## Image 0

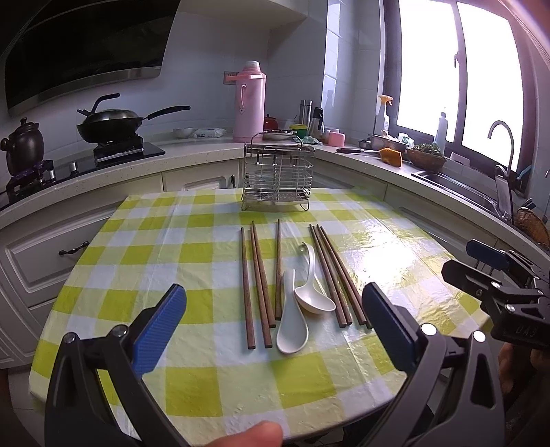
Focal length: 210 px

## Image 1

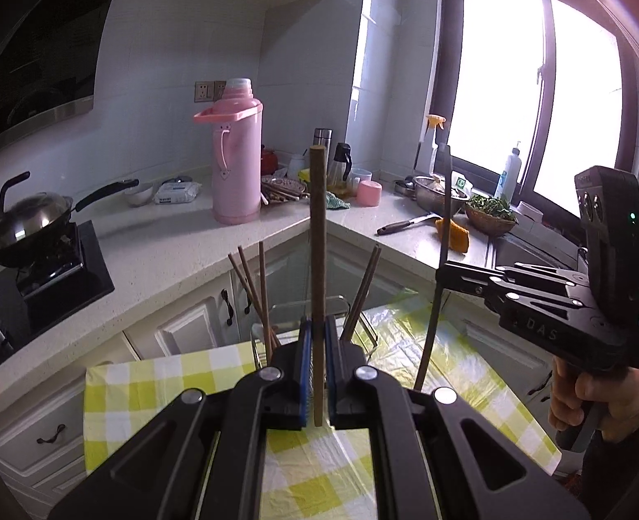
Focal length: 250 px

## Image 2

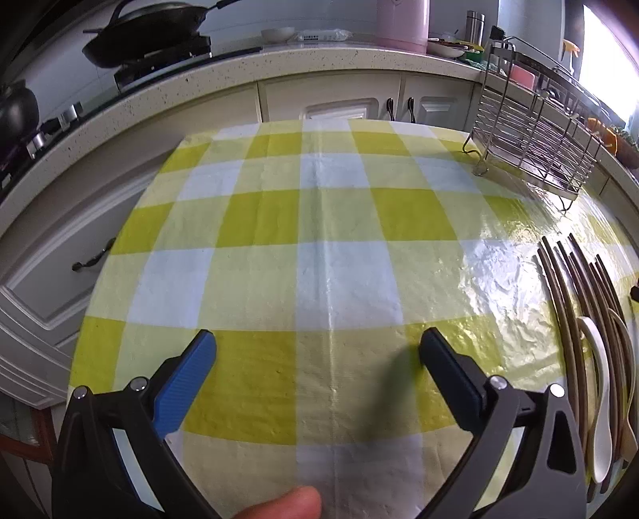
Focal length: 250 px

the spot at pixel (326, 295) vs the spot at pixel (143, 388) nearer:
spot at pixel (143, 388)
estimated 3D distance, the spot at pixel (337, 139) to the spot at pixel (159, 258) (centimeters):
21
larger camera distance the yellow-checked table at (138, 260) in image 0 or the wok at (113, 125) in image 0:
wok
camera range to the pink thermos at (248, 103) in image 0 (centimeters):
75
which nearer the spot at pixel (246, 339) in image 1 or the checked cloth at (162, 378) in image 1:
checked cloth at (162, 378) in image 1
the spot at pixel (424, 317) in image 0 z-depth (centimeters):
24
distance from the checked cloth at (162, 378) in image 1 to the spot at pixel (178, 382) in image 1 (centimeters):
3
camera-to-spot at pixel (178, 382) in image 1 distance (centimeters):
36
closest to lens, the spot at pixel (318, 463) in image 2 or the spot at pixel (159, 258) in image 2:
spot at pixel (318, 463) in image 2
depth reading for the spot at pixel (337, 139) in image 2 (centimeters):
24
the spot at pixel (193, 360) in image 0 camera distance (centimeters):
18
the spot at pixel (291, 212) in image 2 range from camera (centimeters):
17
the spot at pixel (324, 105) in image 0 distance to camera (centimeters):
100
